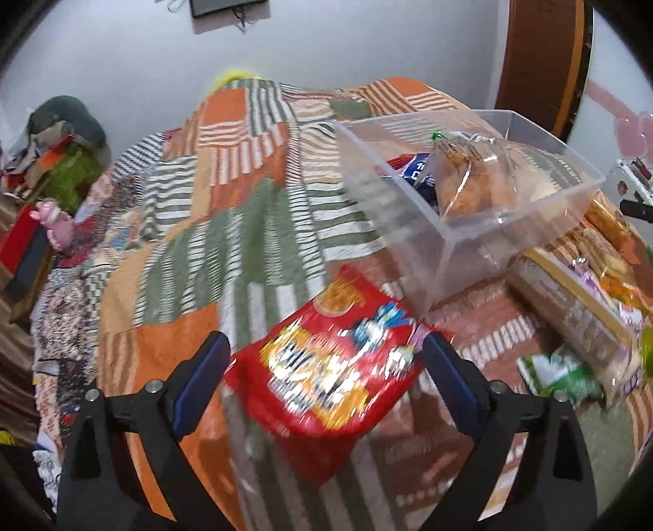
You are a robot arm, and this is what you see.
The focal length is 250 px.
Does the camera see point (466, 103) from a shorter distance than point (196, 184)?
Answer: no
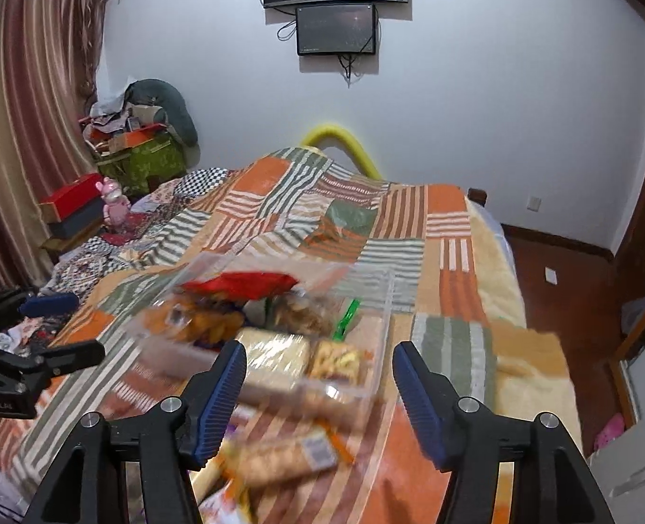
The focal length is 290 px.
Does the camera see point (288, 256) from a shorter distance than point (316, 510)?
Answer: no
